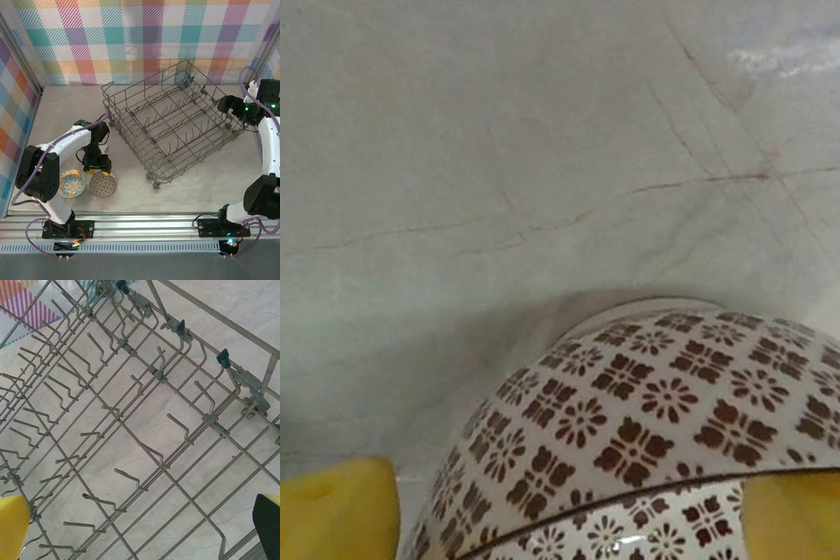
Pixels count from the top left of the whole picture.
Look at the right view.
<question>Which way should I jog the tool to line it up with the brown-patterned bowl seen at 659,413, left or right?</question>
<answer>It's right for the brown-patterned bowl seen at 659,413.</answer>
